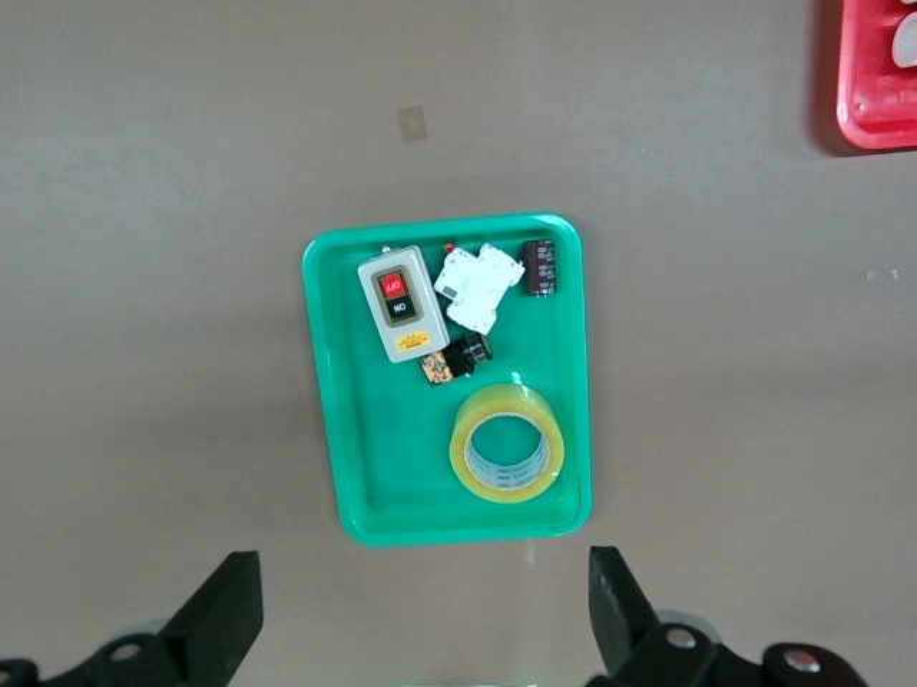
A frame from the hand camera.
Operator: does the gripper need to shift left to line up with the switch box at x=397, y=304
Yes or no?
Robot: yes
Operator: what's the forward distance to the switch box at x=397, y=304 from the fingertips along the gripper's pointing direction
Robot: Moving straight along its axis, the tool tip reaches the level of the switch box at x=397, y=304 after 34.7 centimeters.
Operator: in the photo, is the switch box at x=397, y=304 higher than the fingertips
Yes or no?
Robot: Yes.
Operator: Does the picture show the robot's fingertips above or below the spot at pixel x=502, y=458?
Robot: In the picture, the robot's fingertips are below the spot at pixel x=502, y=458.
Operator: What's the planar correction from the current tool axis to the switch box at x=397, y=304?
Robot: In the gripper frame, pointing the fingers straight at the switch box at x=397, y=304 calls for a shift of 5.0 centimeters to the left and 7.3 centimeters up.
